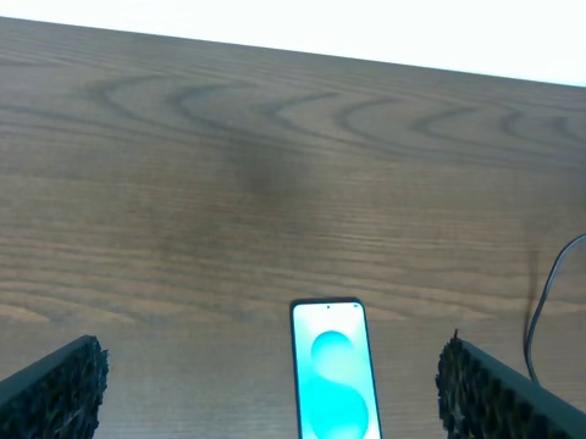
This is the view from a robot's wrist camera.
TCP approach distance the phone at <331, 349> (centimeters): 21.7
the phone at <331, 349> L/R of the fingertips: right
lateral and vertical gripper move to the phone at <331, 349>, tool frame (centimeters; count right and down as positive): (5.3, 20.8)
